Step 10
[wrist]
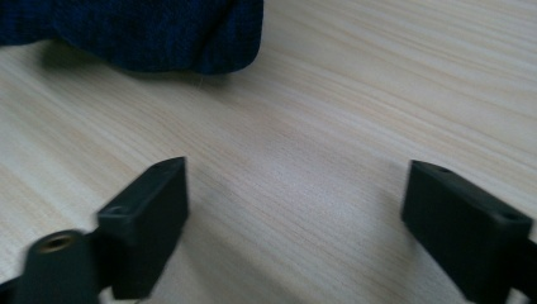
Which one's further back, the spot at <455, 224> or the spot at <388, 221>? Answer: The spot at <388, 221>
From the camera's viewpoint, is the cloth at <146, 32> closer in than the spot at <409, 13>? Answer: Yes
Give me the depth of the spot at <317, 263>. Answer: About 98 millimeters
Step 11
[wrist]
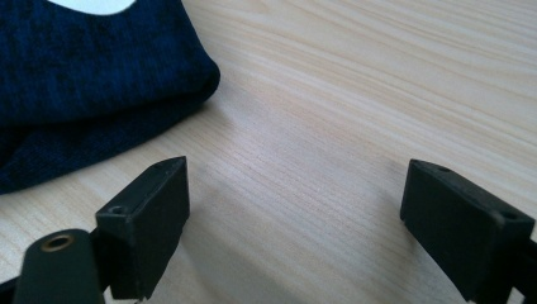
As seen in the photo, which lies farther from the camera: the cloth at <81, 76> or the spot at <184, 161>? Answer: The cloth at <81, 76>
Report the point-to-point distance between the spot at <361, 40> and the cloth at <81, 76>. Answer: About 143 millimeters
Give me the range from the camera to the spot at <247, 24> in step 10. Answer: About 111 millimeters
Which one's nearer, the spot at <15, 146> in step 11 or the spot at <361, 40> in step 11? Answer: The spot at <15, 146> in step 11
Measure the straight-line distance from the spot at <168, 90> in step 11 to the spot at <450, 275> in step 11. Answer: About 122 millimeters
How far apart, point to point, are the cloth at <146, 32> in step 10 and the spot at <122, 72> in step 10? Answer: About 31 millimeters
